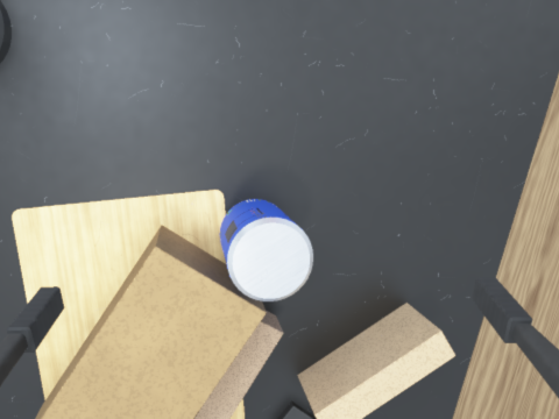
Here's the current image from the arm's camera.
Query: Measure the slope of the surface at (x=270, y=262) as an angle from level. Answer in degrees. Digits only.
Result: 0
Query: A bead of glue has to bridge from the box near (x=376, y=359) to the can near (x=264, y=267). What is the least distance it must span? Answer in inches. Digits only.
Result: 5.2
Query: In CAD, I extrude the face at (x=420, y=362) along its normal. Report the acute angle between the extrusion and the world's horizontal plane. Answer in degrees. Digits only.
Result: 90
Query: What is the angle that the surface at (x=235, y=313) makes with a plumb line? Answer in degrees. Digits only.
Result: 90
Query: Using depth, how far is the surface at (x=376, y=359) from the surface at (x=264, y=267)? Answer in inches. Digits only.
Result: 7.2
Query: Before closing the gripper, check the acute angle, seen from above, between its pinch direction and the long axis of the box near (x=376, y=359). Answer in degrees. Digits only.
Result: 31
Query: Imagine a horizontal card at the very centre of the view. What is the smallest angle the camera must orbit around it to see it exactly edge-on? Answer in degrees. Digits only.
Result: 75
